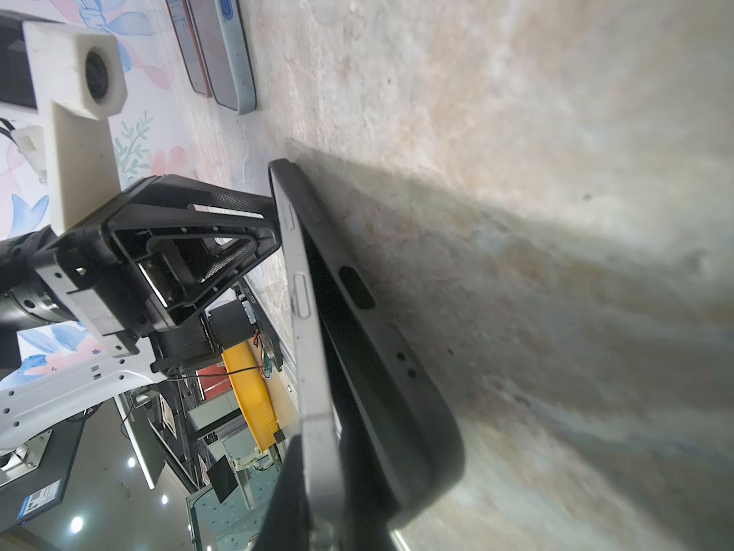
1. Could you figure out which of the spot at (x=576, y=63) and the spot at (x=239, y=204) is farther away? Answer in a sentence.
That would be the spot at (x=239, y=204).
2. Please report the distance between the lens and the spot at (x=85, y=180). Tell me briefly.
Looks like 139 mm.
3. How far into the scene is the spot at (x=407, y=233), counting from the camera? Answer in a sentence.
The depth is 102 mm.
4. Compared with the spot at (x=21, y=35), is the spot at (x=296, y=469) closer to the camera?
yep
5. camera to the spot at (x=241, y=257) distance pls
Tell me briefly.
160 mm.
